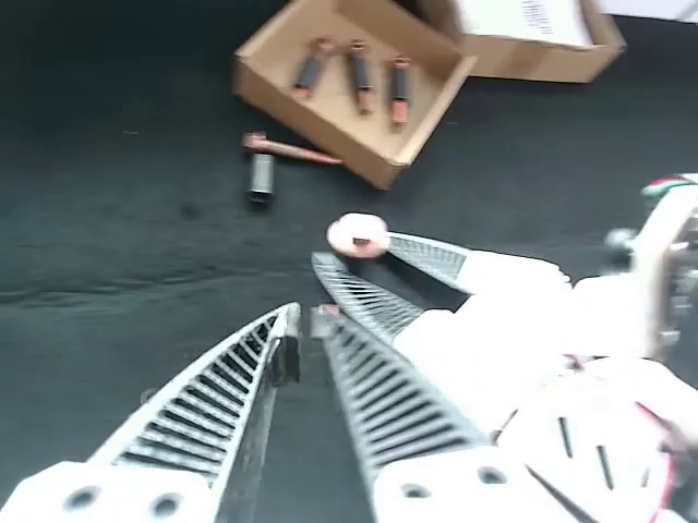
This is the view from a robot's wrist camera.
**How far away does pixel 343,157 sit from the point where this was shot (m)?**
0.409

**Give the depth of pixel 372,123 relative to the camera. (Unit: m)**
0.438

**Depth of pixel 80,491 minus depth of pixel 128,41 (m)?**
-0.330

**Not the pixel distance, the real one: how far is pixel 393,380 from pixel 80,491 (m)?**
0.058

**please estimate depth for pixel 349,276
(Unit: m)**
0.369

